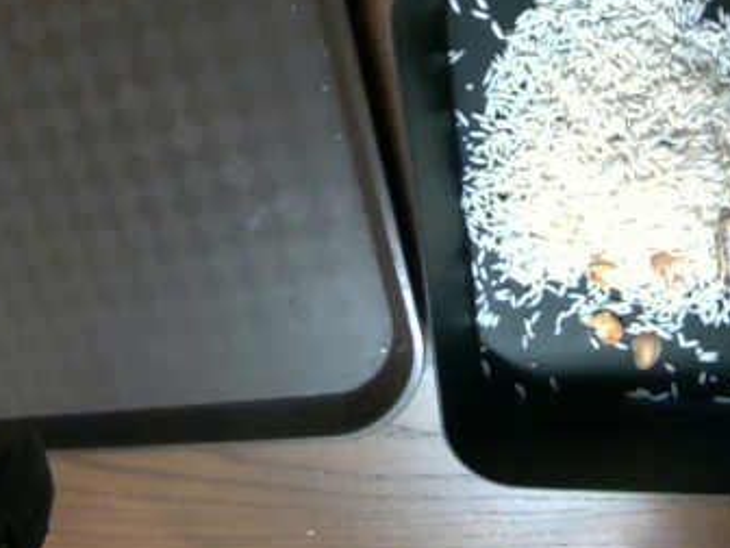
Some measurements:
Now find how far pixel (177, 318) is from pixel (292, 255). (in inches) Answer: 2.6 inches
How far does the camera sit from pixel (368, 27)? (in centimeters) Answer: 24.2 centimeters
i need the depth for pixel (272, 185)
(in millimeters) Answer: 274 millimeters
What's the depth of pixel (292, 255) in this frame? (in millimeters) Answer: 283 millimeters
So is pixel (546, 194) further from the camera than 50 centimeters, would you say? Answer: Nope
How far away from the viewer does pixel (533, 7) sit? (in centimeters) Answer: 22.5 centimeters
